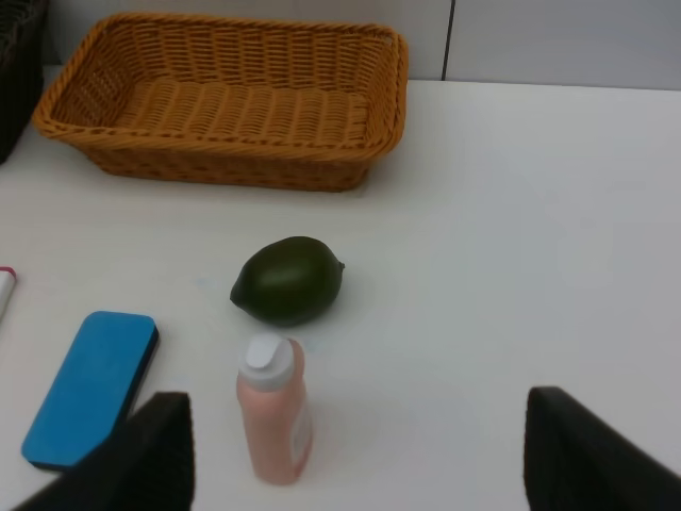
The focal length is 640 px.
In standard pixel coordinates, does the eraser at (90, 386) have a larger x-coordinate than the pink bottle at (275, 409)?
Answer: no
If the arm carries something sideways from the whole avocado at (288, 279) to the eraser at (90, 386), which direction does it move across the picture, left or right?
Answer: left
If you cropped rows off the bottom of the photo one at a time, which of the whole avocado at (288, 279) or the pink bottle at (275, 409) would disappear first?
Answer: the pink bottle
